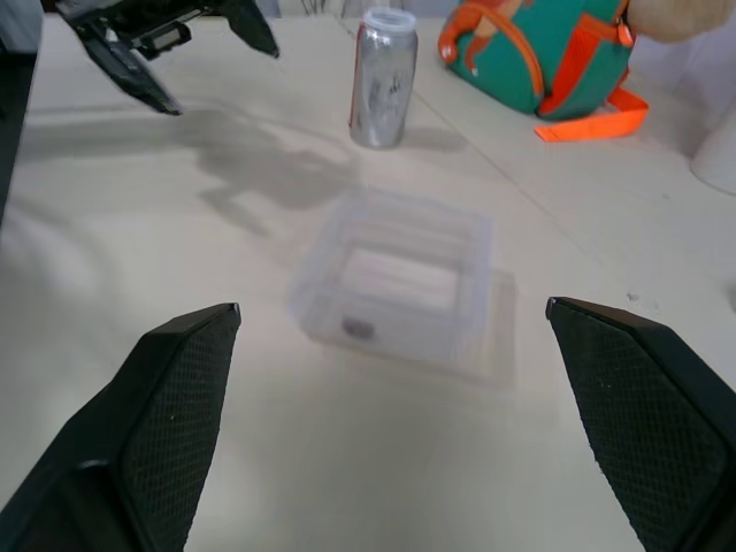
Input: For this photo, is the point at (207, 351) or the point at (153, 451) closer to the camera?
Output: The point at (153, 451)
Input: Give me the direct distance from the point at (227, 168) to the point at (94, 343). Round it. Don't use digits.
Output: Nineteen centimetres
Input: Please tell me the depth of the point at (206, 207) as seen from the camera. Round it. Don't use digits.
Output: Thirty-five centimetres
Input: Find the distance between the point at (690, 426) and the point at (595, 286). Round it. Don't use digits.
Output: Thirty centimetres
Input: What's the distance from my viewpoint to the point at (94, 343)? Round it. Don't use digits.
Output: Twenty-six centimetres
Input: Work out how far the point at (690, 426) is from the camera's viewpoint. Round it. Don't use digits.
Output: Six centimetres
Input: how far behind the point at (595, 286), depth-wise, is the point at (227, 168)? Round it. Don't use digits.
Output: Six centimetres
